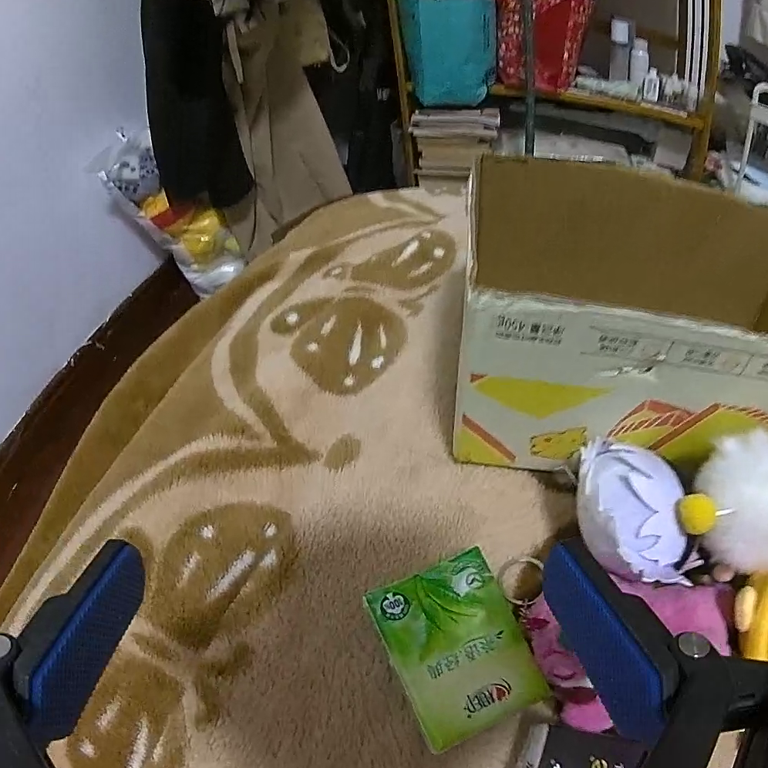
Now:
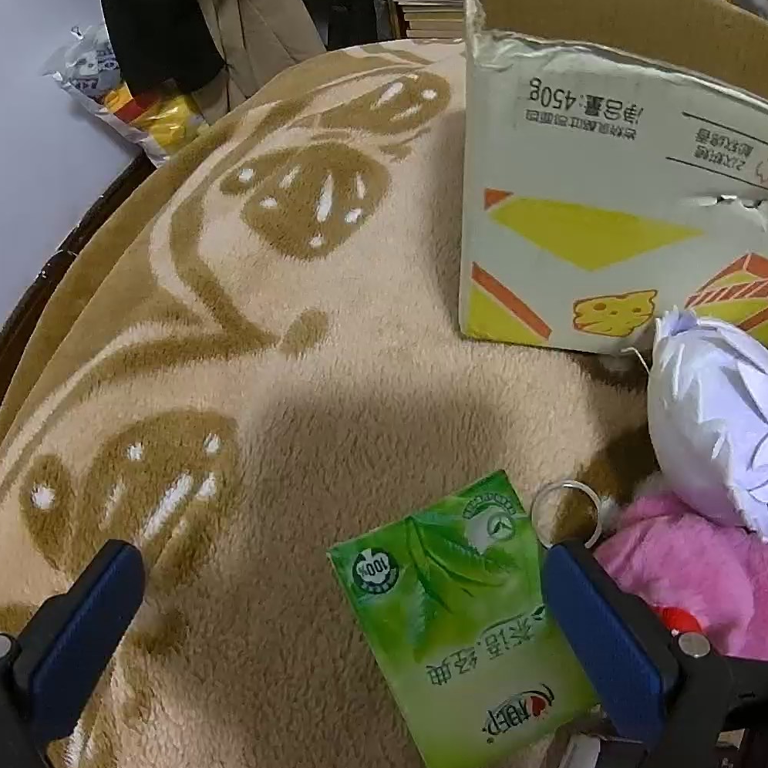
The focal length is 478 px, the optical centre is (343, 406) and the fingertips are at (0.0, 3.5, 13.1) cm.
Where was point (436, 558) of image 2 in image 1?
[433, 598]
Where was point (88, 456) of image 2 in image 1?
[168, 532]
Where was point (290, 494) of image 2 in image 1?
[332, 565]
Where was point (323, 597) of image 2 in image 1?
[354, 634]
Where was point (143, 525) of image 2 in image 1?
[214, 586]
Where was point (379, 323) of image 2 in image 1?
[397, 448]
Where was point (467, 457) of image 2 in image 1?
[456, 541]
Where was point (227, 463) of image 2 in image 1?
[285, 542]
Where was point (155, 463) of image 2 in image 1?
[224, 540]
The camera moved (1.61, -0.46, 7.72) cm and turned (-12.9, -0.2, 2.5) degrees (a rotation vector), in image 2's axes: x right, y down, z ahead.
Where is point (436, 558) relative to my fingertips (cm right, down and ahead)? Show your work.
Match in image 1: (433, 598)
Lens distortion: too large to triangulate
Depth ≈ 11.5 cm
Right of the camera ≈ 2.4 cm
Down from the camera ≈ 3.8 cm
Offset = (right, down, depth) − fingertips = (2.4, 3.8, 11.5) − (0.0, 3.5, 13.1) = (2.4, 0.3, -1.6) cm
Between the fingers? maybe
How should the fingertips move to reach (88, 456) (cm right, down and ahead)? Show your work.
Match in image 1: (168, 532)
Lens distortion: too large to triangulate
Depth ≈ 19.5 cm
Right of the camera ≈ -11.7 cm
Down from the camera ≈ 2.3 cm
Offset = (right, down, depth) − fingertips = (-11.7, 2.3, 19.5) − (0.0, 3.5, 13.1) = (-11.7, -1.2, 6.4) cm
Between the fingers? no
